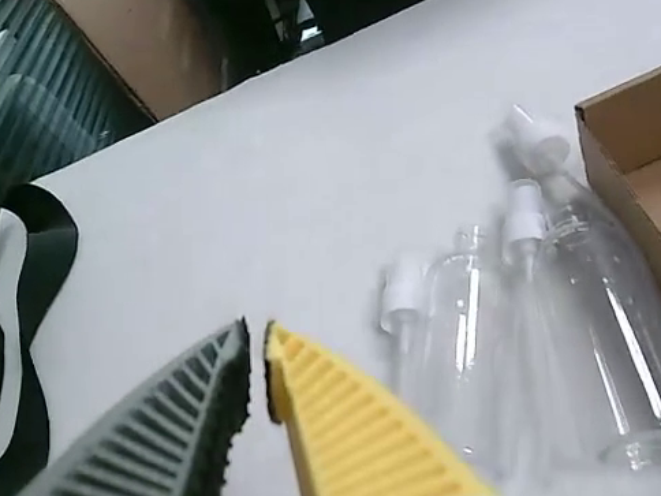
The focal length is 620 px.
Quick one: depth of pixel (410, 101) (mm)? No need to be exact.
417
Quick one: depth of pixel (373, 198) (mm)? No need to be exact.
377
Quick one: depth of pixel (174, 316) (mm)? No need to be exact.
397
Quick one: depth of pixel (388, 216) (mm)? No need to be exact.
363
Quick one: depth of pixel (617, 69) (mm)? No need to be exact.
358
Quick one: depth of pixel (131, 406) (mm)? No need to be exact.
101
